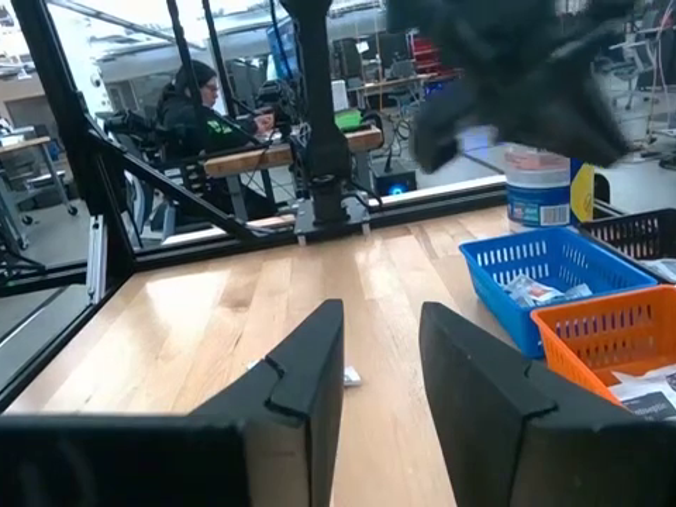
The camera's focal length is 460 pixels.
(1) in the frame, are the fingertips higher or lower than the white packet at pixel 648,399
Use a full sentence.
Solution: In the frame, the fingertips appear higher than the white packet at pixel 648,399.
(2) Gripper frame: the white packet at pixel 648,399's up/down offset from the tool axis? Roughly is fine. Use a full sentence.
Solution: In the wrist view, the vertical jog that puts the tool tip in line with the white packet at pixel 648,399 is 0.14 metres down.
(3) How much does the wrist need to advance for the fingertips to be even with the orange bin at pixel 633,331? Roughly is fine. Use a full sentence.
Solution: Moving straight along its axis, the tool tip reaches the level of the orange bin at pixel 633,331 after 0.22 metres.
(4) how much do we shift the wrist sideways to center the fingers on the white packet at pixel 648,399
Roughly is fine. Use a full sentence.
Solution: In the left-right direction, the white packet at pixel 648,399 is displaced from the claw by 0.20 metres to the right.
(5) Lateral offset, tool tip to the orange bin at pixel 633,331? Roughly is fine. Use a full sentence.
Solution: The TCP must translate sideways to align with the orange bin at pixel 633,331, by 0.22 metres to the right.
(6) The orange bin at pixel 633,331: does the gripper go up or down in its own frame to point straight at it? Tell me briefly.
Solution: You'd move down.
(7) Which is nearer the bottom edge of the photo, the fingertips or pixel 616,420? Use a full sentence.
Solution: Pixel 616,420 is nearer the bottom of the photo than the fingertips.
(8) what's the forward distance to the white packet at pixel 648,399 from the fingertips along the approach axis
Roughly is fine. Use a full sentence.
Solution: The approach-axis offset between the TCP and the white packet at pixel 648,399 is 0.16 metres.
